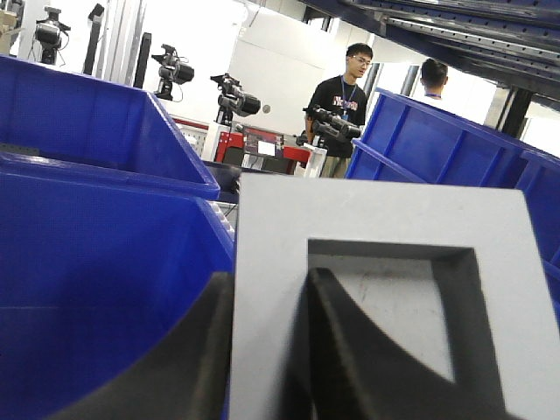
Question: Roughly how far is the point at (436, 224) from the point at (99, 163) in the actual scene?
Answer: 90.0 centimeters.

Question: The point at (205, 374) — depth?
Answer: 7.2 centimeters.

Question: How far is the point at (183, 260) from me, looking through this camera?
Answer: 50.6 centimeters.

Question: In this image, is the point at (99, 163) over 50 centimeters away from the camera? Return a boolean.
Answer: True

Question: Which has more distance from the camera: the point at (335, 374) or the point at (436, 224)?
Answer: The point at (436, 224).

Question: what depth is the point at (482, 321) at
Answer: 12.1 centimeters.

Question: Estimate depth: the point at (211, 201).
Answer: 52.6 centimeters.

